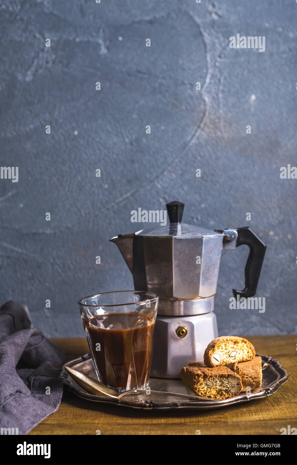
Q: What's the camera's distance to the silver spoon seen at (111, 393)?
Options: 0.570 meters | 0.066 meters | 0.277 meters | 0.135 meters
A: 0.570 meters
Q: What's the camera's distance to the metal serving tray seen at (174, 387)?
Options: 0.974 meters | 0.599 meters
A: 0.599 meters
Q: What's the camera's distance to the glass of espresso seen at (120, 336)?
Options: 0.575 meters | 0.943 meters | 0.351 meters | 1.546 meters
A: 0.575 meters
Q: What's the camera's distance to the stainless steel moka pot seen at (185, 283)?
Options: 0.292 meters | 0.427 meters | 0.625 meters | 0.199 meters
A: 0.625 meters
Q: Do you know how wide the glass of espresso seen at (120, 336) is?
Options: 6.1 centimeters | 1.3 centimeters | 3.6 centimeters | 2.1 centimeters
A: 6.1 centimeters
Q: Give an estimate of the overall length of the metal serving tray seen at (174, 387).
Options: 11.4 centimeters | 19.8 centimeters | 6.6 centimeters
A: 19.8 centimeters
